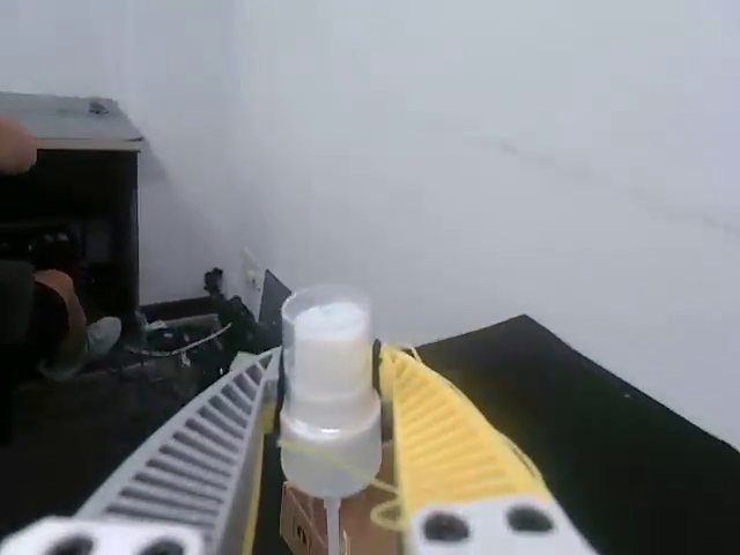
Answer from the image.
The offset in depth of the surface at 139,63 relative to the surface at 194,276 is -27 centimeters.
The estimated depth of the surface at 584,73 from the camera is 66 centimeters.
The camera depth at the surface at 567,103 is 68 centimeters.
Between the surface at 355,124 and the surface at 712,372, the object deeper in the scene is the surface at 355,124.
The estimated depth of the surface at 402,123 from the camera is 94 centimeters.
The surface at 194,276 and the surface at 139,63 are 67 centimeters apart.
